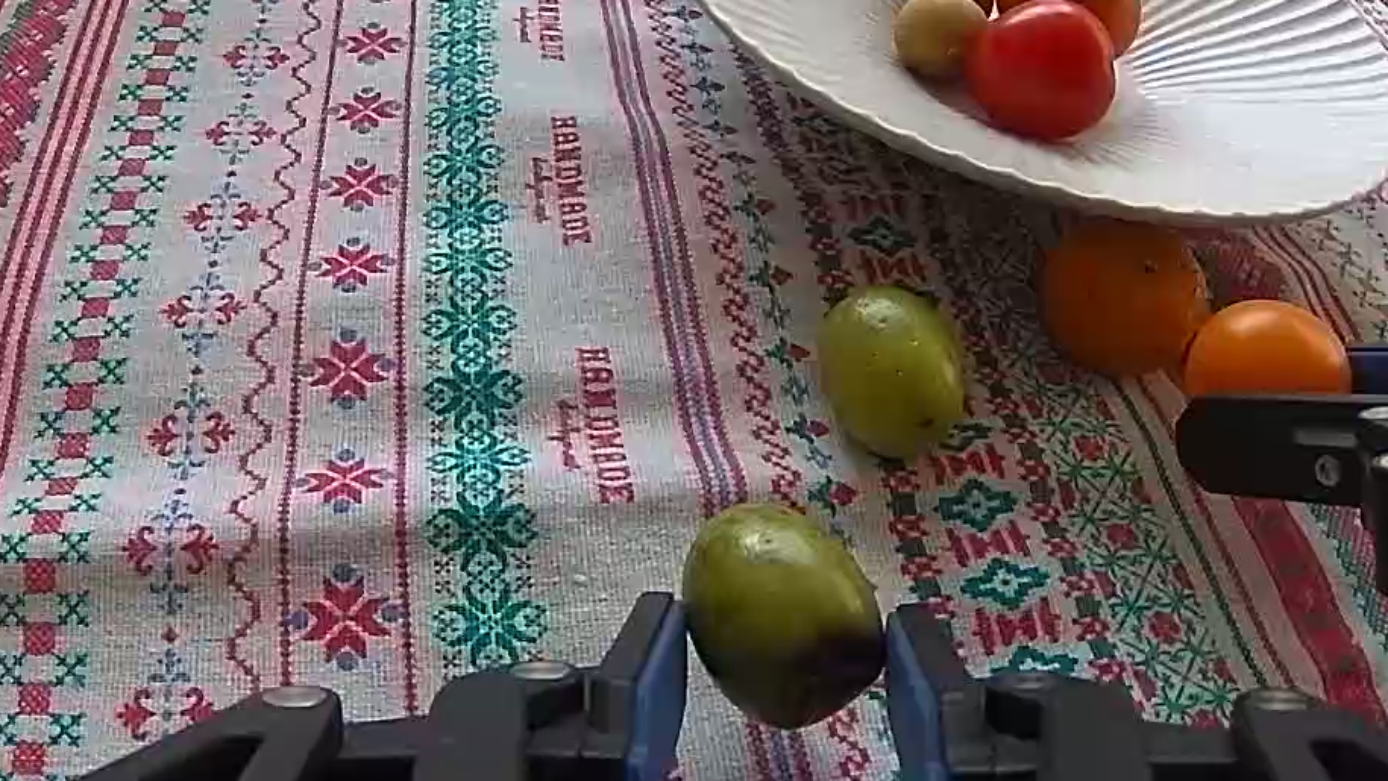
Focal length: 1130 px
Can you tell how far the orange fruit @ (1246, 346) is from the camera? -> From the viewpoint of this photo, the orange fruit @ (1246, 346) is 198 millimetres away.
